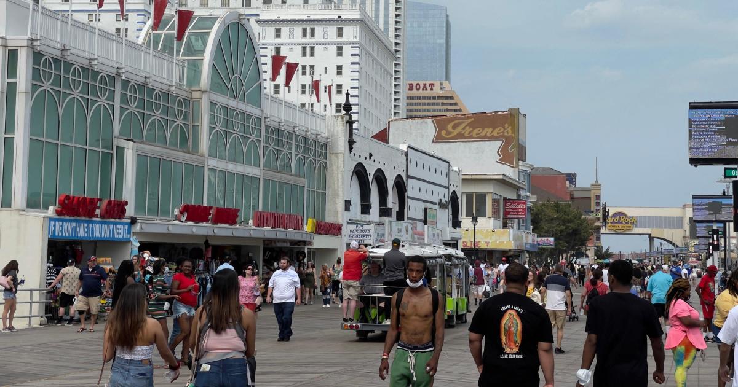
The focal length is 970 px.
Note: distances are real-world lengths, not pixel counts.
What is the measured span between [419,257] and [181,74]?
85.5 ft

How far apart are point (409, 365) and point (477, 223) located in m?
68.0

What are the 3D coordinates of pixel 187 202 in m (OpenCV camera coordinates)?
(-6.31, 0.31, 33.72)

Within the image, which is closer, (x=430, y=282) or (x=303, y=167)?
(x=430, y=282)

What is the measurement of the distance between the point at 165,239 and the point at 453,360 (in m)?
17.4

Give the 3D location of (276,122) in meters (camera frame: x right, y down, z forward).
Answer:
(-3.94, -3.02, 41.16)

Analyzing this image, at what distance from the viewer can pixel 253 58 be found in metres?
38.8

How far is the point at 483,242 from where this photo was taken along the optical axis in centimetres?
7681

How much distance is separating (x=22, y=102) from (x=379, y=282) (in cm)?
1095

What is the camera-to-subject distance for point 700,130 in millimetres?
38531

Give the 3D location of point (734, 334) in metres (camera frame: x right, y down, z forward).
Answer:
(3.20, 1.24, 8.49)

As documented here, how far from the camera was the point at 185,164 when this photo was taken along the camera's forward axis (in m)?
33.4

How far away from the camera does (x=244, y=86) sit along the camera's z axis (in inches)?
1494

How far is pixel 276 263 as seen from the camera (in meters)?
39.3

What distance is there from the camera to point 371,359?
16.8 metres

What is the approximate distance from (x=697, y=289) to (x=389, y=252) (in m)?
6.03

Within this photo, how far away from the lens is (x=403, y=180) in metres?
54.9

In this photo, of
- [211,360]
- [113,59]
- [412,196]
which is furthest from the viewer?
[412,196]

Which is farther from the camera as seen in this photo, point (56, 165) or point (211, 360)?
point (56, 165)

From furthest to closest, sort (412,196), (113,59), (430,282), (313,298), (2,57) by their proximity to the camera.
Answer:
(412,196), (313,298), (113,59), (2,57), (430,282)

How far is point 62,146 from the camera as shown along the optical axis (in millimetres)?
26672

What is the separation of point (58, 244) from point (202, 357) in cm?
2083

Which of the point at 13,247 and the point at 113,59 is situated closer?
the point at 13,247
